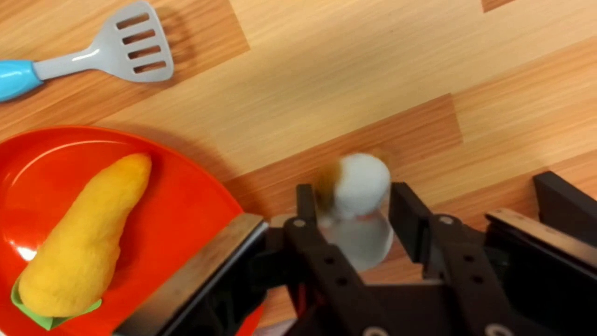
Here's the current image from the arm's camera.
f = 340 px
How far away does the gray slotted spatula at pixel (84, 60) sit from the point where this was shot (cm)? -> about 17cm
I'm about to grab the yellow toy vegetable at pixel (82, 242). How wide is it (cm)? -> about 4cm
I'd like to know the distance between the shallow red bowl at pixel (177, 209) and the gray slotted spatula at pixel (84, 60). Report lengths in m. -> about 0.09m
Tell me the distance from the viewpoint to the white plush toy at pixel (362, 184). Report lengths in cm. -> about 16cm
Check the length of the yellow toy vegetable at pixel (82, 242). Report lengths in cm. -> about 10cm
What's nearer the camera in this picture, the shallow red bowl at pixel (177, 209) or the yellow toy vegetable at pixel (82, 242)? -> the yellow toy vegetable
